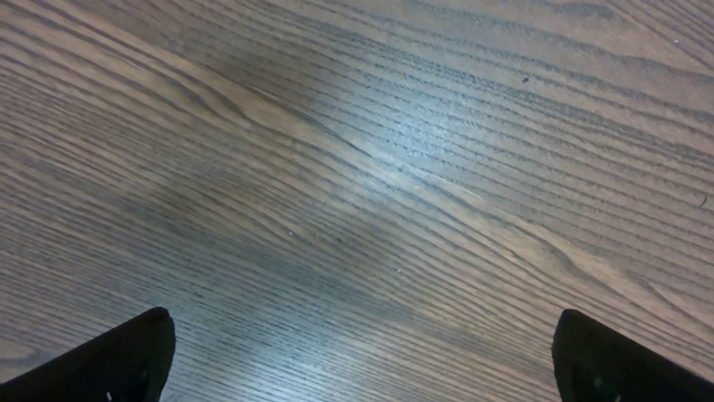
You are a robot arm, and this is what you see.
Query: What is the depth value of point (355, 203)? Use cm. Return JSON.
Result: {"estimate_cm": 18.9}
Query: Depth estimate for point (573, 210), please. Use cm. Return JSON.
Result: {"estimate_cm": 20.5}
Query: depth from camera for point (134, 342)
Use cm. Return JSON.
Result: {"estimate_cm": 7.5}
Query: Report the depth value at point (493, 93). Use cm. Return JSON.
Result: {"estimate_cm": 18.9}
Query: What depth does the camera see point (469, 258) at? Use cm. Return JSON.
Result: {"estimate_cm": 20.1}
